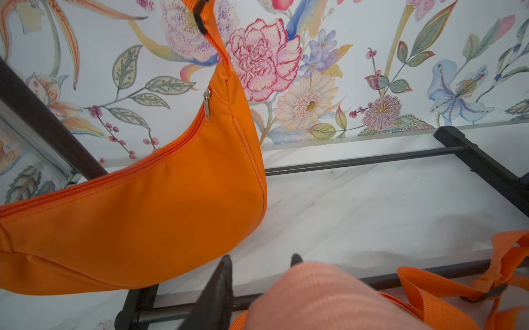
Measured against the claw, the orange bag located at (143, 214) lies left.
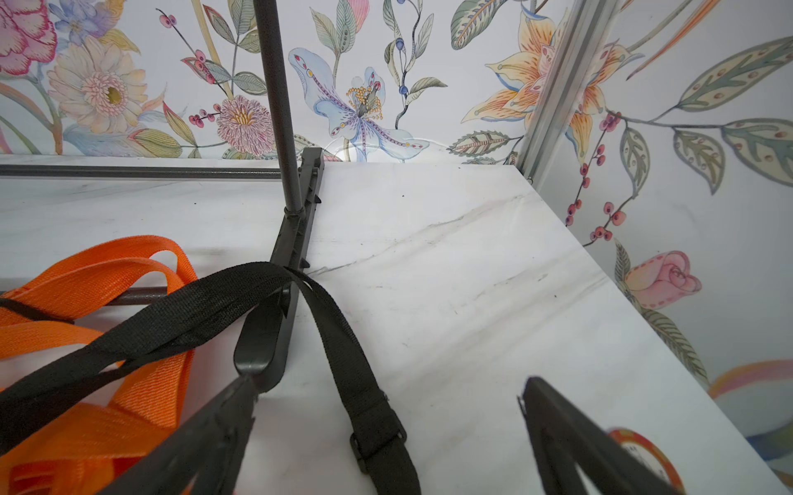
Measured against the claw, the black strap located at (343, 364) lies left.
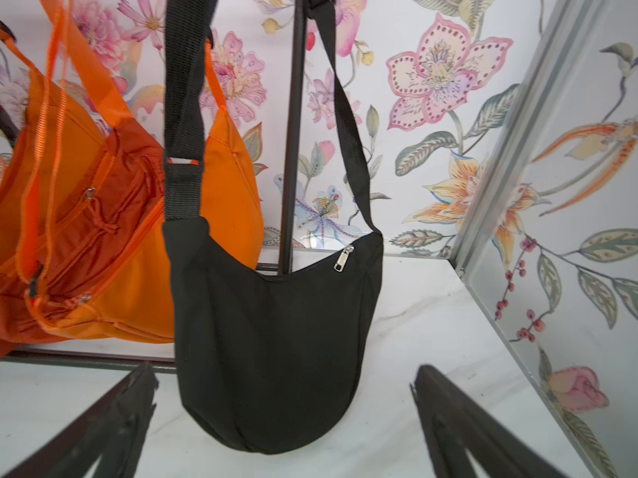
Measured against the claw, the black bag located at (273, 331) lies left.
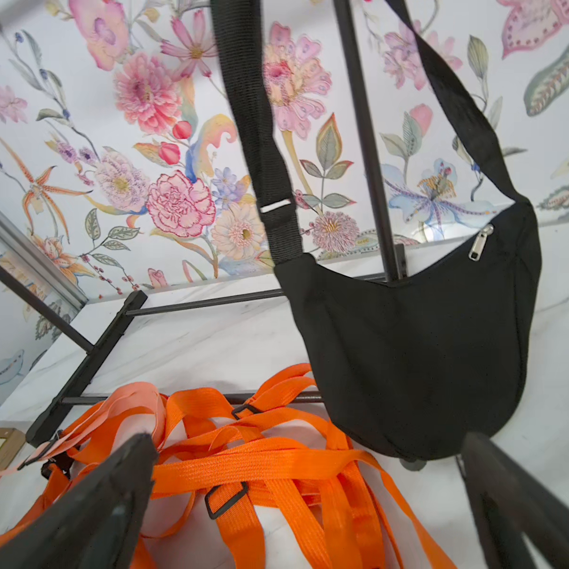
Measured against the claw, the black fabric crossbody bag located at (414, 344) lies right.
